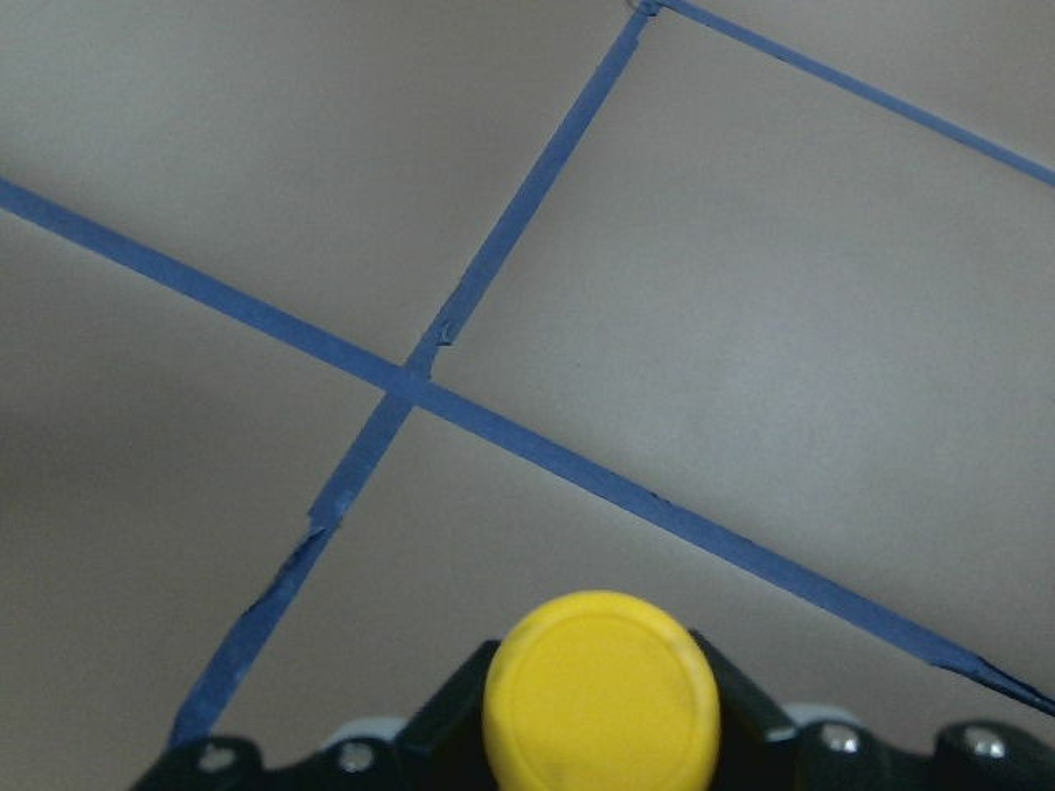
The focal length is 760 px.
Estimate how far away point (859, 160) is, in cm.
33.1
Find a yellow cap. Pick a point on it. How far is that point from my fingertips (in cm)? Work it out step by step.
Where the fingertips would meet: at (588, 677), depth ≈ 16.0 cm
Yellow cap: at (602, 692), depth ≈ 11.6 cm
Ahead = object depth - fingertip depth = 11.6 - 16.0 = -4.4 cm
Right of the fingertips ≈ -0.1 cm
Down from the fingertips ≈ -1.4 cm
Distance = √(ahead² + right² + down²) = √((-4.4)² + (-0.1)² + (-1.4)²) = 4.6 cm
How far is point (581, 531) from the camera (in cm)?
23.6
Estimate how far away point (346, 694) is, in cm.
20.5
